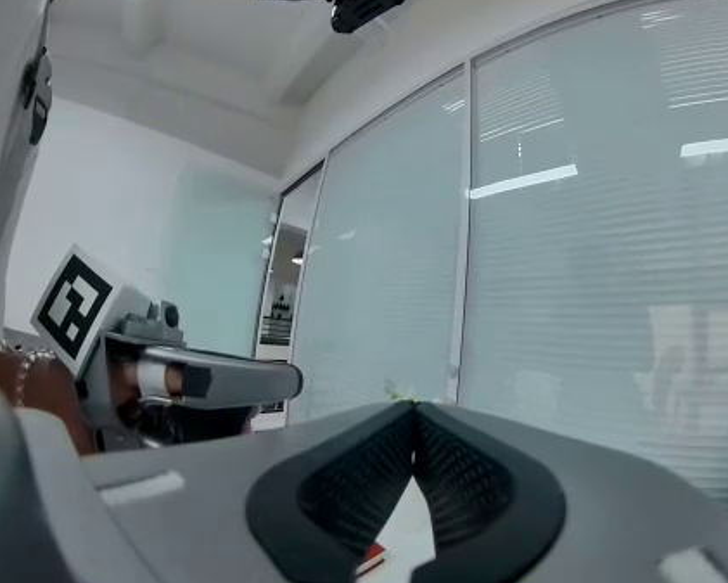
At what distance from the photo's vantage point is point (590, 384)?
0.396m

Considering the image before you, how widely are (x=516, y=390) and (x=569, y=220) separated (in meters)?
0.423

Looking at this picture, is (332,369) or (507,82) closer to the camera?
(507,82)

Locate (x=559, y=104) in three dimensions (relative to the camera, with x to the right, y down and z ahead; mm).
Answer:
(528, -529, 496)

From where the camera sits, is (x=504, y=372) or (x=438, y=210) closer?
(x=504, y=372)

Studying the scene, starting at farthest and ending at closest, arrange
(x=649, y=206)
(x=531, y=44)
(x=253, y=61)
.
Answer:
(x=253, y=61), (x=531, y=44), (x=649, y=206)

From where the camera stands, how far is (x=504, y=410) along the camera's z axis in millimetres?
540

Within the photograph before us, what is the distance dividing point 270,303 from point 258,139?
1.650m

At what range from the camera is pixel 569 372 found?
436mm

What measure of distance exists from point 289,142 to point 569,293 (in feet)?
9.758

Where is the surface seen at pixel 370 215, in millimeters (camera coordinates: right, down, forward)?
(25, -335, 1125)

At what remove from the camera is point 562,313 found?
46.6 cm

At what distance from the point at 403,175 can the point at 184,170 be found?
2076 millimetres

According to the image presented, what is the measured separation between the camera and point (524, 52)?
0.590m

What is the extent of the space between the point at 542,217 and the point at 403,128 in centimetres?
82.6

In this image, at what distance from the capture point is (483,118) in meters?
0.709

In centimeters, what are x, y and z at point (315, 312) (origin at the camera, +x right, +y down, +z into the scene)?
(-25.1, 10.7, 136.5)

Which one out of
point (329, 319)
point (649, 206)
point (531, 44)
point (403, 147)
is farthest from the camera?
point (329, 319)

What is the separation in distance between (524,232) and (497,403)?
436 mm

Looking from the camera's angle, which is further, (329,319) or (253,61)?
(253,61)

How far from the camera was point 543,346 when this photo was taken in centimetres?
49.1

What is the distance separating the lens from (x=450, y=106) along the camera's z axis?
849mm

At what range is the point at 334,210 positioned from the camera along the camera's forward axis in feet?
4.689
